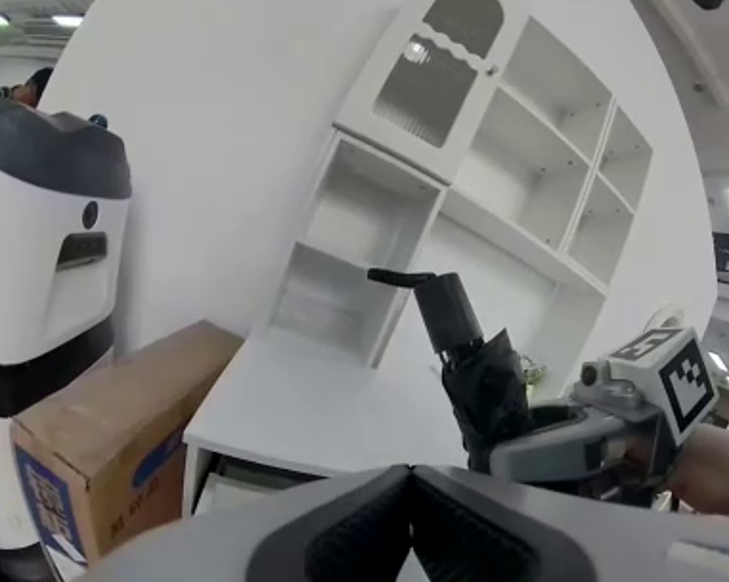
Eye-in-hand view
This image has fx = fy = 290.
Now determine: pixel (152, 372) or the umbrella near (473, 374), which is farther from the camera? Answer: pixel (152, 372)
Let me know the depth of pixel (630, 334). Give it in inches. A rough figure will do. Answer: 46 inches
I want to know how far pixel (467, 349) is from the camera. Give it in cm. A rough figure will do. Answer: 18 centimeters
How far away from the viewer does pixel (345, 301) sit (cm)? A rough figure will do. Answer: 95 centimeters
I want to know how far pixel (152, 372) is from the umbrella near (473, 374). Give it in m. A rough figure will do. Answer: 0.60 meters
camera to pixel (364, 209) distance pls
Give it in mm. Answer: 911 millimeters
